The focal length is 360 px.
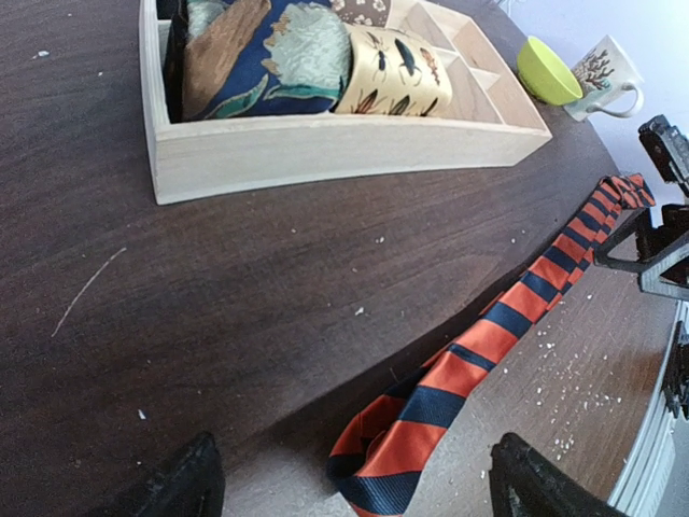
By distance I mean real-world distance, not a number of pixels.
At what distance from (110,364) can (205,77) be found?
0.411 feet

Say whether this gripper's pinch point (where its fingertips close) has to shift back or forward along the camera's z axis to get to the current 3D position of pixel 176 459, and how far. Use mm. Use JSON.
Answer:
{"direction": "back", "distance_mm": 20}

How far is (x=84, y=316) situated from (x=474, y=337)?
0.682 ft

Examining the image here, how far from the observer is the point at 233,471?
0.455ft

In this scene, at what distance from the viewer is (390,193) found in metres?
0.234

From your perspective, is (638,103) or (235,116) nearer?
(235,116)

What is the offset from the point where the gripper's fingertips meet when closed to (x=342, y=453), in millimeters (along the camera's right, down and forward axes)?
(-6, 33, 61)

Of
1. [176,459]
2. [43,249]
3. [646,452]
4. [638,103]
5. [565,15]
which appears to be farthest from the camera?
[565,15]

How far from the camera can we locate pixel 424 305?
0.216 m

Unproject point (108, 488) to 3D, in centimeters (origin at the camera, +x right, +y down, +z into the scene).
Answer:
(-10.5, 9.3, 11.1)

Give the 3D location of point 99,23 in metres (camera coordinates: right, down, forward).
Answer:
(-0.185, -0.179, 0.176)

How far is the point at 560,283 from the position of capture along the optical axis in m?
0.278

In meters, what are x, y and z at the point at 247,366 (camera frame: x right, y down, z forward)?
(-0.049, 0.045, 0.159)

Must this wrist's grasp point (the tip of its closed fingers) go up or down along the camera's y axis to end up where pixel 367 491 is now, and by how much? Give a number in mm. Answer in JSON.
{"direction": "down", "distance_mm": 37}

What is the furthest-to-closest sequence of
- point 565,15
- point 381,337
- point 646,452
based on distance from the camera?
point 565,15, point 646,452, point 381,337

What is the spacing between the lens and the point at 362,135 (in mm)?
179

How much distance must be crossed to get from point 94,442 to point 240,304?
0.314 ft

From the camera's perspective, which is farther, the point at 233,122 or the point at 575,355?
the point at 575,355

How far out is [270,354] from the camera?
16.6cm

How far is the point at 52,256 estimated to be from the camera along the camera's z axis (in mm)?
130

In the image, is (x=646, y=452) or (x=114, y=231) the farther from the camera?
(x=646, y=452)

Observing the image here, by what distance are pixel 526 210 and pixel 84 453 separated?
0.362m

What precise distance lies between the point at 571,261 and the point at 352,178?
8.82 inches

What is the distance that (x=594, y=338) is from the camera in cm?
29.8

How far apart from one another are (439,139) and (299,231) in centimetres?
10.6

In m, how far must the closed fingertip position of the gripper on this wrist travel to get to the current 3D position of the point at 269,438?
0.075

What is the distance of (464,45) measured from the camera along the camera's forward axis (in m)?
0.315
